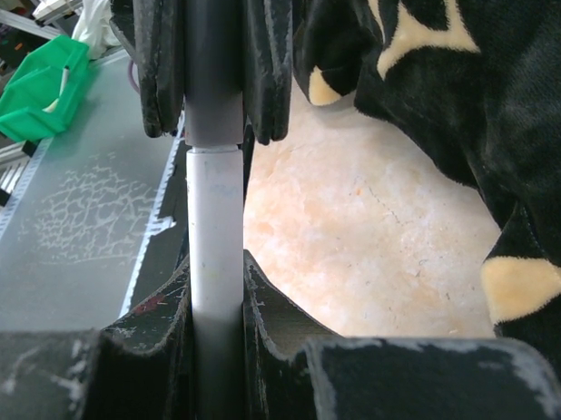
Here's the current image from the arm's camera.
Q: Still short of the black plush blanket at (477, 63) after the jaws advance 20 cm straight ahead? Reply YES or NO.
A: NO
Q: how far left-right is the black plush blanket at (477, 63) relative to the hand
(Unit: cm)
A: 15.1 right
